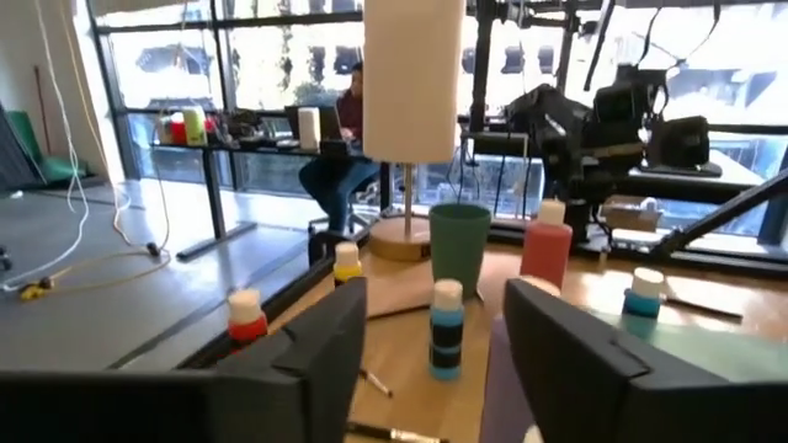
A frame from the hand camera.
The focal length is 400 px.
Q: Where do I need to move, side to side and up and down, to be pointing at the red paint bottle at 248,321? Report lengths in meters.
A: Left 0.15 meters / down 0.15 meters
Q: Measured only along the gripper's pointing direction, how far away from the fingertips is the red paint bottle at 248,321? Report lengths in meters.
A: 0.21 meters
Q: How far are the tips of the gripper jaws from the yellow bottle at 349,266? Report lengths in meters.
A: 0.37 meters
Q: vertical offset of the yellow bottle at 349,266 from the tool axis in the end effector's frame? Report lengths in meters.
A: Down 0.15 meters
